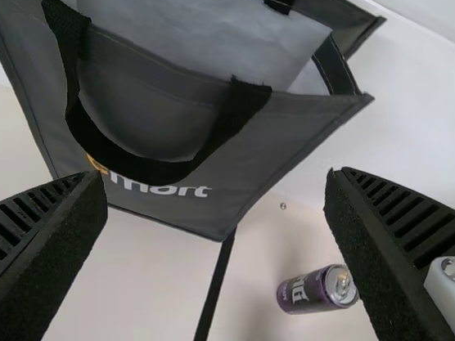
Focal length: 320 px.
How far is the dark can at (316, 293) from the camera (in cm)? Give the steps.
Actual size ≈ 5.3 cm
Endpoints: (310, 273), (322, 311)
Size in the image = √((322 - 310)² + (311 - 273)²) = 40 px
Distance from the camera = focal length · actual size / size in the image = 320 · 5.3 / 40 = 42.4 cm
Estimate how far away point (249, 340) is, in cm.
49.7
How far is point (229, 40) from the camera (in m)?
0.326
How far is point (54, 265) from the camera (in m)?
0.080
